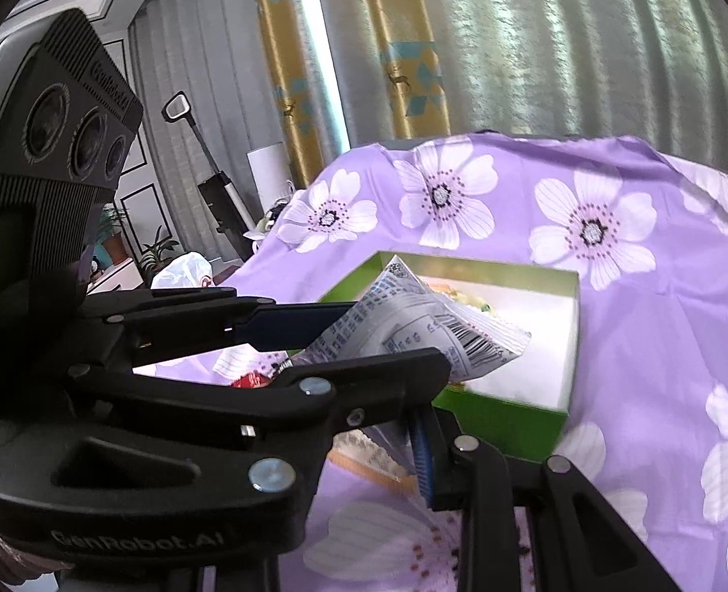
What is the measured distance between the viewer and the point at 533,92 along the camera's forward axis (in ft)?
2.218

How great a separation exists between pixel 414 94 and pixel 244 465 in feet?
3.526

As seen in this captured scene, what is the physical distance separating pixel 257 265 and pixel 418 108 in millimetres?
721

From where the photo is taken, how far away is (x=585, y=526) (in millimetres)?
41

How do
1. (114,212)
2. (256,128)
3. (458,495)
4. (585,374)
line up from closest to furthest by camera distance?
(458,495) < (585,374) < (256,128) < (114,212)

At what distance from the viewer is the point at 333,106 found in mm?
994

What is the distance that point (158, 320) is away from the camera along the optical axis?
92 millimetres

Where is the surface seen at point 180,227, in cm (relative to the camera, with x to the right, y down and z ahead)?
(-146.3, -55.2, 212.7)

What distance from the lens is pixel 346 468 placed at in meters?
0.231

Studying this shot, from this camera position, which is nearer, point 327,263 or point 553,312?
point 553,312

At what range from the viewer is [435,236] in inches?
23.57

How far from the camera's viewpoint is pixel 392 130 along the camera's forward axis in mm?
1022

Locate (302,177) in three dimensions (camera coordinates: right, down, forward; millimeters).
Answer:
(-269, -514, 1264)

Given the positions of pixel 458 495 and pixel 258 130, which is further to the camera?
pixel 258 130

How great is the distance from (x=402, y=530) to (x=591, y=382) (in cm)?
21.7

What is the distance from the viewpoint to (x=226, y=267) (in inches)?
74.95

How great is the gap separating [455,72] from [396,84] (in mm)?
196

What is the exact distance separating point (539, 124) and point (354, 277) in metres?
0.804

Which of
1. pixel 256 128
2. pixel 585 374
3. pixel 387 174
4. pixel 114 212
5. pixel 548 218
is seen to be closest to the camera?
pixel 585 374

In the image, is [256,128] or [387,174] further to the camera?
[256,128]

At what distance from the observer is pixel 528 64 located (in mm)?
630

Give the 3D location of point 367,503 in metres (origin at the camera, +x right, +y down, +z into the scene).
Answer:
(0.001, 0.158, 0.199)

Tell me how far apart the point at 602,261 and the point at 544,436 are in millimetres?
355
